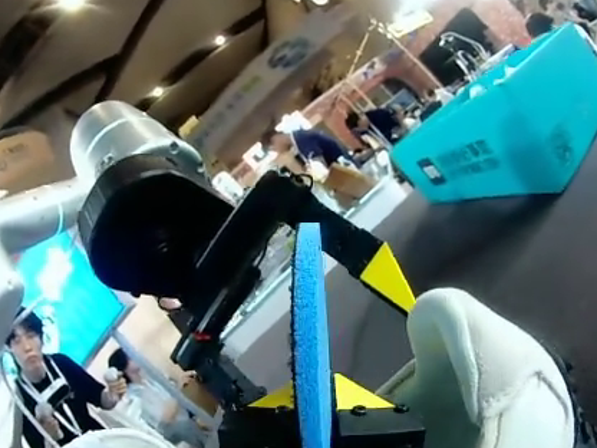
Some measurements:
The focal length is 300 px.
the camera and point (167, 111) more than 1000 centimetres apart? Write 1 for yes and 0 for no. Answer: 0
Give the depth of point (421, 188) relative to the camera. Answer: about 58 centimetres
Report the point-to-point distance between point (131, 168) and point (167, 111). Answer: about 724 centimetres
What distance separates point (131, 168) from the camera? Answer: about 13 centimetres
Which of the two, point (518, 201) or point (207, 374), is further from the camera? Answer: point (518, 201)
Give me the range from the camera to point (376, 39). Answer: about 556 centimetres
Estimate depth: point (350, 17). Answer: about 544 centimetres
